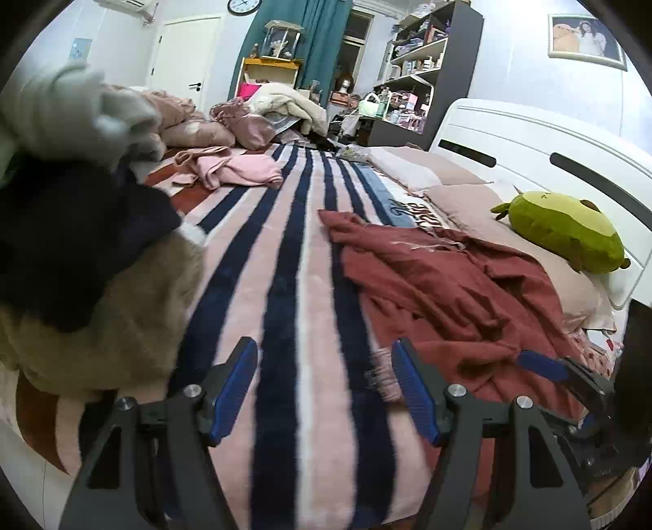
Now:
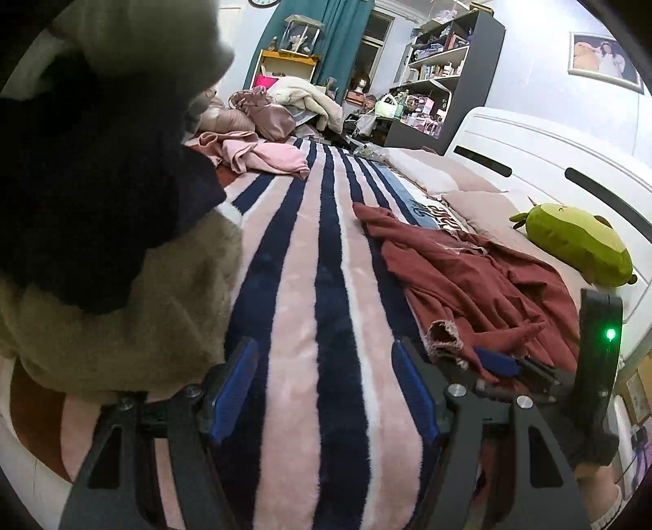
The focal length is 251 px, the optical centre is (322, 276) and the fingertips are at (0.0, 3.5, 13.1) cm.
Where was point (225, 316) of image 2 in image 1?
[179, 328]
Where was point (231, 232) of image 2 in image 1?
[191, 252]
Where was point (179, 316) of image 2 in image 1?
[134, 330]
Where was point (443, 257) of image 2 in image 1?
[401, 258]
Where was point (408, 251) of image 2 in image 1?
[365, 255]
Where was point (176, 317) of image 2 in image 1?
[132, 331]
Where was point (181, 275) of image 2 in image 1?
[144, 294]
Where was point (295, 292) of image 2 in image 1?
[247, 303]
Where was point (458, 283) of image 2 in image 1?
[417, 284]
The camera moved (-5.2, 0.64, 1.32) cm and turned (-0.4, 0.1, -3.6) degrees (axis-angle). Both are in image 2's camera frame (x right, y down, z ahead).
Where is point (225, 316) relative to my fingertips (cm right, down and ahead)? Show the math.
Same point in image 1: (179, 328)
Lens distortion: too large to triangulate
Depth: about 16.9 cm
Right of the camera: about -7.0 cm
Down from the camera: about 2.9 cm
Offset = (right, down, depth) - fingertips = (-7.0, 2.9, 16.9) - (0.0, 3.5, 13.1) = (-7.0, -0.6, 3.8) cm
If I closed now, would that point be between the fingertips? no
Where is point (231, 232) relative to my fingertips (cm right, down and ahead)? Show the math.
Same point in image 1: (191, 252)
Lens distortion: too large to triangulate
Depth: about 23.9 cm
Right of the camera: about -9.2 cm
Down from the camera: about -4.4 cm
Offset = (right, down, depth) - fingertips = (-9.2, -4.4, 23.9) - (0.0, 3.5, 13.1) = (-9.2, -7.9, 10.8) cm
If I closed now, would that point be between the fingertips? no
